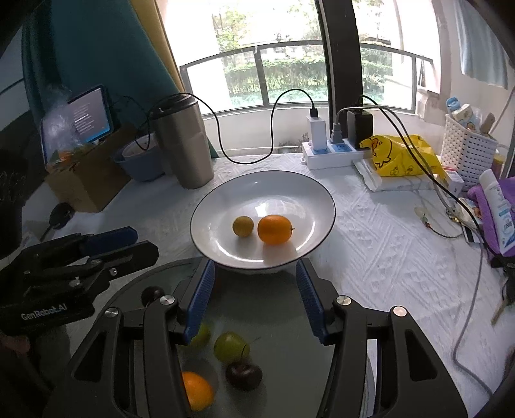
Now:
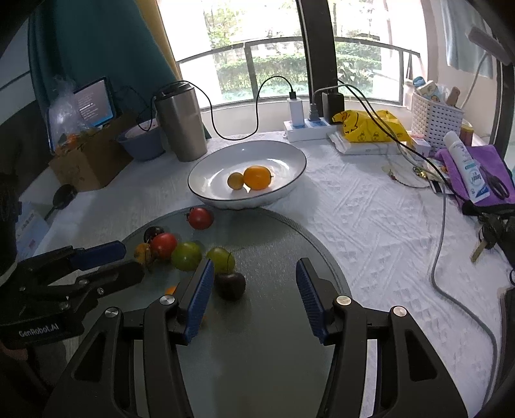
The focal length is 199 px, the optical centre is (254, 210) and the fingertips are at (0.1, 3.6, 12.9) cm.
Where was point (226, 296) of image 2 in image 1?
[239, 386]
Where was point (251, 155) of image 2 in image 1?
[266, 190]
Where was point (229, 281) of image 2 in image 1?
[244, 376]
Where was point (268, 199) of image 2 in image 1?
[289, 268]
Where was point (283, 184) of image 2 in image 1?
[307, 246]
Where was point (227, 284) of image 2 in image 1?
[241, 379]
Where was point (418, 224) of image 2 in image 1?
[449, 287]
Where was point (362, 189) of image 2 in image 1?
[395, 243]
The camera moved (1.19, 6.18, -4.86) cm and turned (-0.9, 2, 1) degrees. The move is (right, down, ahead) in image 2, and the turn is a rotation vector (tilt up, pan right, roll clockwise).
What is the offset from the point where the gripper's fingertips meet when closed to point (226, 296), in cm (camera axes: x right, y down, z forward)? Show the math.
In image 1: (239, 386)
Lens distortion: too large to triangulate
Depth ≈ 15.6 cm
Right of the camera ≈ -2.4 cm
Down from the camera ≈ 7.3 cm
Offset = (right, down, depth) - fingertips = (-2.4, 7.3, 15.6) - (0.1, 3.6, 12.9) = (-2.5, 3.7, 2.7) cm
Between the fingers? no
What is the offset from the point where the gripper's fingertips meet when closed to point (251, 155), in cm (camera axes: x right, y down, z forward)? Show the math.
In image 1: (266, 190)
Lens distortion: small
Without the rotation = (266, 190) rotated by (0.9, -2, -1) degrees = (259, 187)
Disparity in y = 187 - 155 = 32 px
Pixels from centre = 187 - 210 = -23 px
Depth = (focal length × move down - pixels from centre × move ahead) / disparity = (199 × 6.18 - (-23) × (-4.86)) / 32 = (1229.82 - 111.78) / 32 = 1118.04 / 32 = 34.9 cm
Right of the camera ≈ -0.5 cm
Down from the camera ≈ -9.9 cm
Offset = (right, down, depth) - fingertips = (-0.5, -9.9, 34.9) - (0.1, 3.6, 12.9) = (-0.6, -13.5, 22.0) cm
Between the fingers? no
